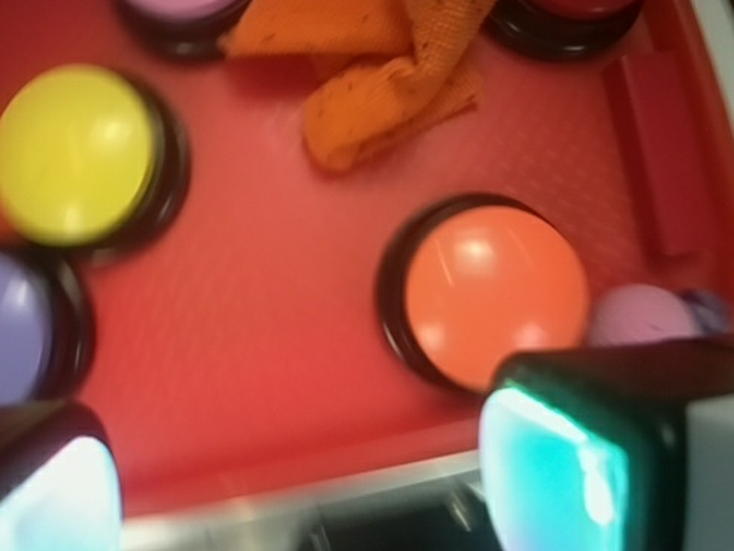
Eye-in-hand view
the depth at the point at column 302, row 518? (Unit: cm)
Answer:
22.5 centimeters
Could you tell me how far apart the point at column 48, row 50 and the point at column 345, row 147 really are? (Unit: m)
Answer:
0.165 meters
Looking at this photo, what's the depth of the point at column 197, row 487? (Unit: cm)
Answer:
21.8 centimeters
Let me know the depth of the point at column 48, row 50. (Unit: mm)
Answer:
225 millimeters
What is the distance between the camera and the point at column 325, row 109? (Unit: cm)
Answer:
21.1 centimeters
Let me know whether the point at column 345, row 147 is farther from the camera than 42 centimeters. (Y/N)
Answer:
N
